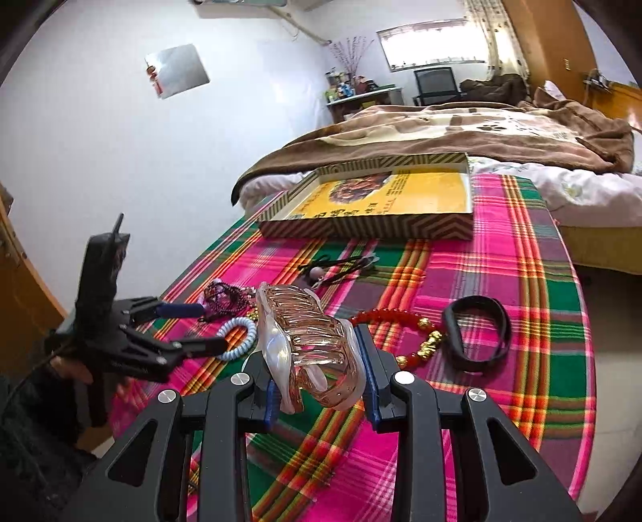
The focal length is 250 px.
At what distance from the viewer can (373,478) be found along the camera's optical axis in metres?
0.107

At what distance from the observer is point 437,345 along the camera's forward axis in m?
0.165

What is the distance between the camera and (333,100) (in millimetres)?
2236

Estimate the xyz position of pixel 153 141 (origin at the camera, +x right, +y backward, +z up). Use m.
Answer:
(-0.965, -1.057, 0.744)

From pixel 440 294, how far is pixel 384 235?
0.379ft

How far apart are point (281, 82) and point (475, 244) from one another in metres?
2.293

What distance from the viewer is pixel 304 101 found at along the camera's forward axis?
199.8 cm

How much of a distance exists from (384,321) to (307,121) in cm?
239.5

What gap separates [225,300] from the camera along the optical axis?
293 mm

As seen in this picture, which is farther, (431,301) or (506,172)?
(506,172)

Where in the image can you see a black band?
(477, 333)

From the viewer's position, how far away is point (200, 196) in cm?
139.4

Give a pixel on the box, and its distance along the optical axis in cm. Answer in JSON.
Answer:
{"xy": [361, 231], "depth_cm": 30.4}

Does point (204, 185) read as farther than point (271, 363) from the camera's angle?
Yes

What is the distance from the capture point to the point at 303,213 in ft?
1.426

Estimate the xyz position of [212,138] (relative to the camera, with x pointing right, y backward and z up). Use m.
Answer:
(-0.708, -1.374, 0.873)

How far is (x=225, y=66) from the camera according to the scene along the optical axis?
4.195ft

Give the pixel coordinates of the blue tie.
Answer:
(240, 337)

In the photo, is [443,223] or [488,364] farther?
[443,223]

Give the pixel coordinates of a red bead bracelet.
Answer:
[399, 318]

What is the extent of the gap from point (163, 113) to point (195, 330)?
1.498 m
